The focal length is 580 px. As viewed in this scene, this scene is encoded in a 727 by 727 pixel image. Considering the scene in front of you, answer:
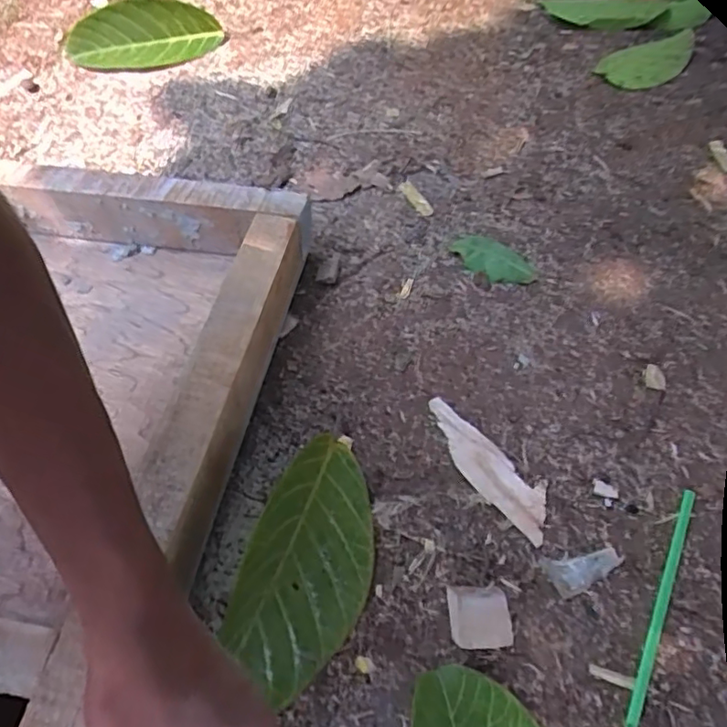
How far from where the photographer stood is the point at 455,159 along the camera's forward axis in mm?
656

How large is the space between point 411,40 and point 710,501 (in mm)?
704

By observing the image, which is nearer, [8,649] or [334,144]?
[8,649]

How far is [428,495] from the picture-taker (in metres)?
0.44

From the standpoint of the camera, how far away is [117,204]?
21.10 inches

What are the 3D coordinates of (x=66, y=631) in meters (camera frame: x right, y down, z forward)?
(-0.156, 0.140, 0.306)

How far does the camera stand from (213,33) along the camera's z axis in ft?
2.64

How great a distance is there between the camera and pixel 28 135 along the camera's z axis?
0.70 meters

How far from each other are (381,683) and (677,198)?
548 mm

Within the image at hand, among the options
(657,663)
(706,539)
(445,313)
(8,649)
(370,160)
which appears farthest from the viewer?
(370,160)

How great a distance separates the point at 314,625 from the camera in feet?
1.27

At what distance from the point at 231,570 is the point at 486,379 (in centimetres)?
25.4

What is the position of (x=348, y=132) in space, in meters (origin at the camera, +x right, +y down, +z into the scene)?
(-0.017, -0.275, 0.693)

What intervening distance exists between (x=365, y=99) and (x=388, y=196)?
188 millimetres

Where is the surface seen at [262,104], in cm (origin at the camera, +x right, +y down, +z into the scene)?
(-12.6, -32.3, 72.9)

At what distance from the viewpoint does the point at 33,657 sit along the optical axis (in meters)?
0.30

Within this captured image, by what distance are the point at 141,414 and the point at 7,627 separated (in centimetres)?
17.8

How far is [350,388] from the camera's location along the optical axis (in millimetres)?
495

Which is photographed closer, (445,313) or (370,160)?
(445,313)

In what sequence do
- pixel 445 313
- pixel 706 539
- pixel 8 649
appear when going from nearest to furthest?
pixel 8 649, pixel 706 539, pixel 445 313

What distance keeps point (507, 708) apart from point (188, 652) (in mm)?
215

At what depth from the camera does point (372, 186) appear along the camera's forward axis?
2.069 ft

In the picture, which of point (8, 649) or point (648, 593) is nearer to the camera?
point (8, 649)
